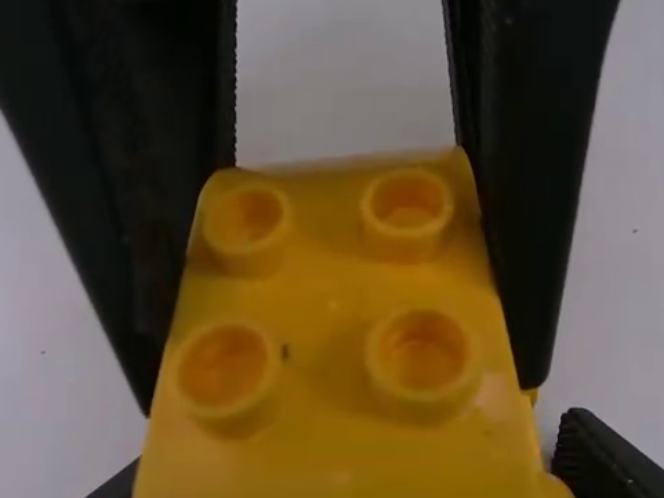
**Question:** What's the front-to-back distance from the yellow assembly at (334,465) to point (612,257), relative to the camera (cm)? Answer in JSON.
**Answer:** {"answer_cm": 7.2}

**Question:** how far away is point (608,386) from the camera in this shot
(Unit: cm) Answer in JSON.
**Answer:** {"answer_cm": 10.1}

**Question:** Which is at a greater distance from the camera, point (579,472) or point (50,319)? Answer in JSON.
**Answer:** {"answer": "point (50,319)"}

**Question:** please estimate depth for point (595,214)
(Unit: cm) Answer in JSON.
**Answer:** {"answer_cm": 12.5}

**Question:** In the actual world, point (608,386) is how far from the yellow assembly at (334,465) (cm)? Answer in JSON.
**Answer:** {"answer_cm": 7.8}

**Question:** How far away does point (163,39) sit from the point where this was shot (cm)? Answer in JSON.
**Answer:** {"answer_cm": 7.1}

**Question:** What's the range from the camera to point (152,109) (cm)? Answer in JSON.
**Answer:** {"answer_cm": 6.6}

